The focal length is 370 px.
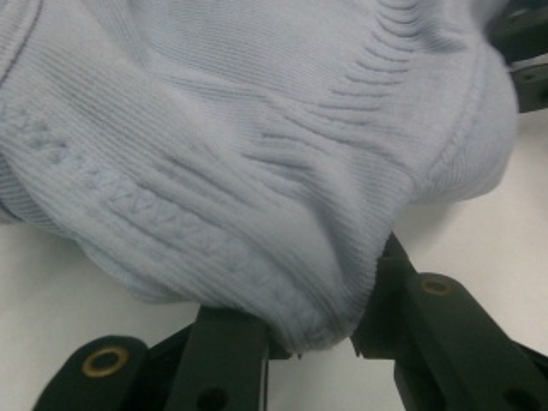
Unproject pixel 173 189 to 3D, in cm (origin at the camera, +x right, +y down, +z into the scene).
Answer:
(-1.9, -0.3, 7.0)

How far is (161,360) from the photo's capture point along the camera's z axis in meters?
0.063

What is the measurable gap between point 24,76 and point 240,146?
43 millimetres

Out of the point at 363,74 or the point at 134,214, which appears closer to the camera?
the point at 134,214

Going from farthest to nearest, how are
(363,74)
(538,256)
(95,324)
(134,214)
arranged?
1. (538,256)
2. (95,324)
3. (363,74)
4. (134,214)

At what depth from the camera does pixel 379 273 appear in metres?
0.075

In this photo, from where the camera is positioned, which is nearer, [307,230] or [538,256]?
[307,230]

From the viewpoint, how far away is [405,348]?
0.240 feet

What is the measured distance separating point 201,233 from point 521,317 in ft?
0.490

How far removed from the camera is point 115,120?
2.80 inches

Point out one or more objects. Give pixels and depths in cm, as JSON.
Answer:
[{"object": "bunched hem", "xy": [216, 154], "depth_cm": 7.3}]

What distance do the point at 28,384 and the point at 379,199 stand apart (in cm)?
10.8

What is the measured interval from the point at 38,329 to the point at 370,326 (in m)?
0.095

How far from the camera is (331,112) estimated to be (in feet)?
0.281

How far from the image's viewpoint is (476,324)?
0.200 ft

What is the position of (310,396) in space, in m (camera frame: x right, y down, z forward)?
(0.012, 0.060, 0.116)

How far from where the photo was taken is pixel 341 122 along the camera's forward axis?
0.280ft

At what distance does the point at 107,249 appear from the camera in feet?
0.222
